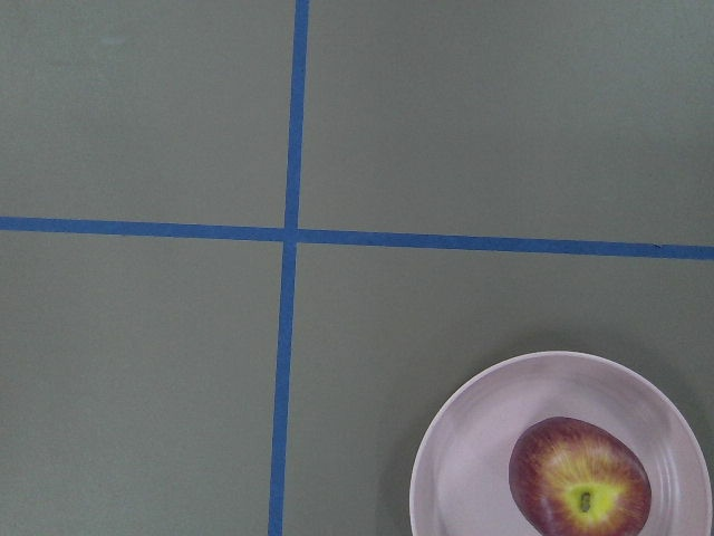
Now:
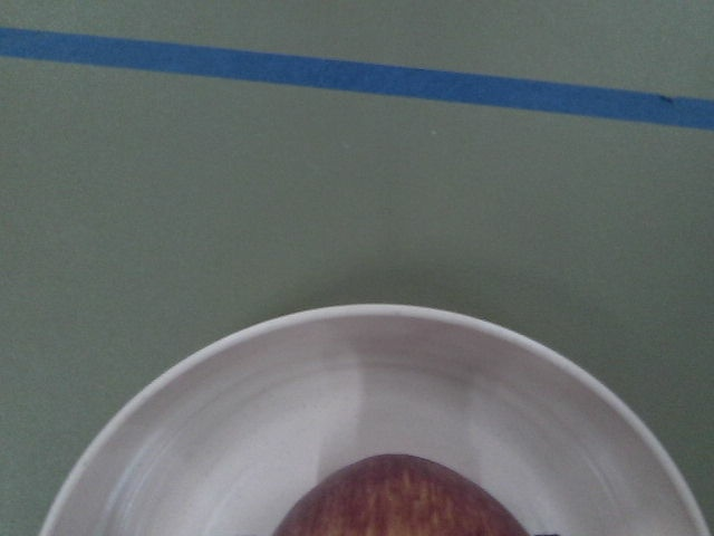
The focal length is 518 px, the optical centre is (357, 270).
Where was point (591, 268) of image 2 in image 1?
[630, 325]
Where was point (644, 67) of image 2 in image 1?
[645, 232]
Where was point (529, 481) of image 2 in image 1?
[614, 423]
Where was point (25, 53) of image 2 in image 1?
[361, 245]
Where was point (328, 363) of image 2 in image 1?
[521, 377]
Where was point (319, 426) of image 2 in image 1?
[517, 406]
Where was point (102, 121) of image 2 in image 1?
[401, 274]
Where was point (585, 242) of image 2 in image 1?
[626, 313]
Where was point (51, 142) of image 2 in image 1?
[378, 285]
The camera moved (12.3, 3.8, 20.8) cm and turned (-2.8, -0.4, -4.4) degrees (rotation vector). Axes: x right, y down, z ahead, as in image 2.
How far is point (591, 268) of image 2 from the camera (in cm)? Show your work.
In image 1: (630, 325)
Lens distortion: small
With the camera's turn undone = (630, 325) rotated by (2.8, 0.4, 4.4) degrees = (629, 321)
Shift in y = 321 - 268 = 53 px
Pixels from centre = 321 - 270 = 51 px
Depth = (focal length * move down - pixels from centre * move ahead) / shift = (518 * 3.8 - 51 * 20.8) / 53 = (1968.4 - 1060.8) / 53 = 907.6 / 53 = 17.1 cm
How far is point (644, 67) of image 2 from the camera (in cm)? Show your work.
In image 1: (645, 232)
Lens distortion: small
With the camera's turn undone = (645, 232) rotated by (2.8, 0.4, 4.4) degrees = (654, 229)
Shift in y = 229 - 67 = 162 px
Pixels from centre = 229 - 270 = -41 px
Depth = (focal length * move down - pixels from centre * move ahead) / shift = (518 * 3.8 - (-41) * 20.8) / 162 = (1968.4 - (-852.8)) / 162 = 2821.2 / 162 = 17.4 cm
